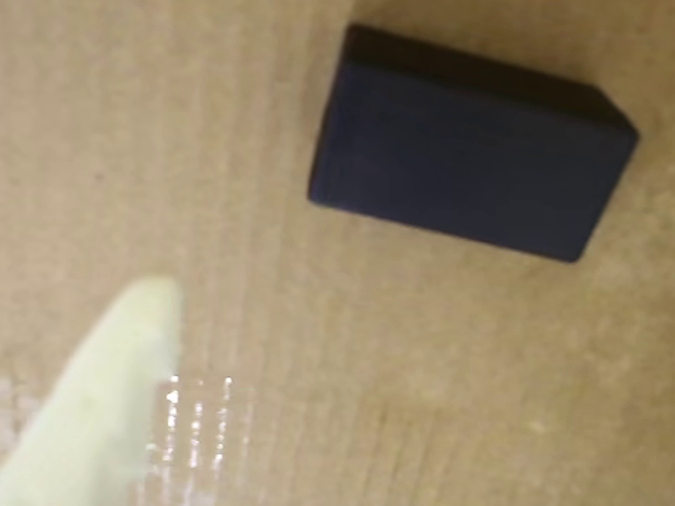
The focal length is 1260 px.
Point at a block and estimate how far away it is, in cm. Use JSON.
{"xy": [472, 145], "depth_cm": 13.7}
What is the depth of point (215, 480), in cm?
19.9
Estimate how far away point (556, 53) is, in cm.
15.1
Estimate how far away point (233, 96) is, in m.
0.154
